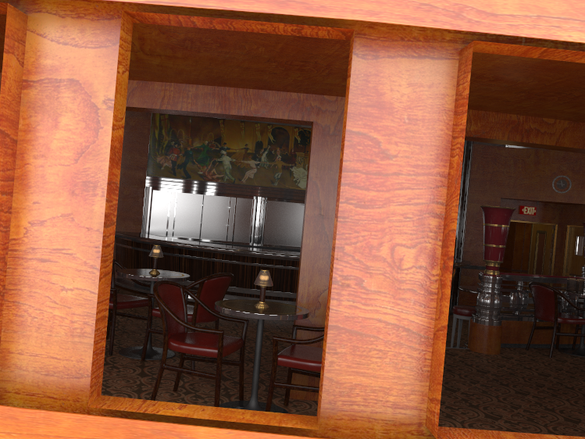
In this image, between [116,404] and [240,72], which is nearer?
[116,404]

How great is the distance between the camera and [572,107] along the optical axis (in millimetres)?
4744

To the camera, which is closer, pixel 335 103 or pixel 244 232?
pixel 335 103

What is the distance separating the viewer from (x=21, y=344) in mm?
2668

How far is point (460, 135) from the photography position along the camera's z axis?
2546 mm

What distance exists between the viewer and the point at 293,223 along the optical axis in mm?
14930

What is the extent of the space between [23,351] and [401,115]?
5.64 ft

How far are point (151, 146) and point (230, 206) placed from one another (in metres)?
2.06

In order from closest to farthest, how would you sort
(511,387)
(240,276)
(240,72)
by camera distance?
(240,72)
(511,387)
(240,276)

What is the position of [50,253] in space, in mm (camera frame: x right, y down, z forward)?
(-938, 132, 2658)

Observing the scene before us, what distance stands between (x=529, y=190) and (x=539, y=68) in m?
12.0

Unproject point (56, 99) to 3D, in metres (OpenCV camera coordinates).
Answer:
(-0.91, -0.46, 2.65)

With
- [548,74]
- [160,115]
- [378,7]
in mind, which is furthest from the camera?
[160,115]

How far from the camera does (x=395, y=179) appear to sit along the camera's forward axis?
265 cm

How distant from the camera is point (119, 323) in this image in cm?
747

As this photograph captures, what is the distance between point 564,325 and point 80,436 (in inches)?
290

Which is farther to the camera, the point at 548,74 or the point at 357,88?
the point at 548,74

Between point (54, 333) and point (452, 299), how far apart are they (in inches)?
523

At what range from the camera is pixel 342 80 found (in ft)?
14.6

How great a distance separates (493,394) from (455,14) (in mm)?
4191

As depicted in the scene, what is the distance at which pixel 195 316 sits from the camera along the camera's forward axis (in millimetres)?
5700

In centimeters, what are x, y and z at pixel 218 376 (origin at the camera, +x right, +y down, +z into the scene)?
(-48, 102, 447)

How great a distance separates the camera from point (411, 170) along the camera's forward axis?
2648mm
